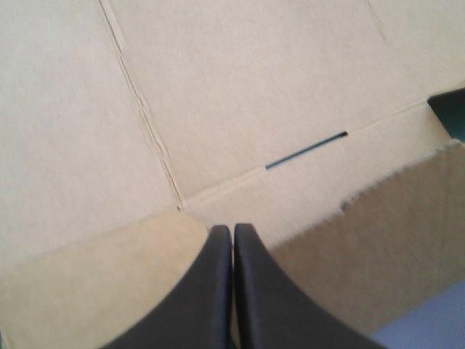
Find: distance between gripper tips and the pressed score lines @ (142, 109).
approx 154 mm
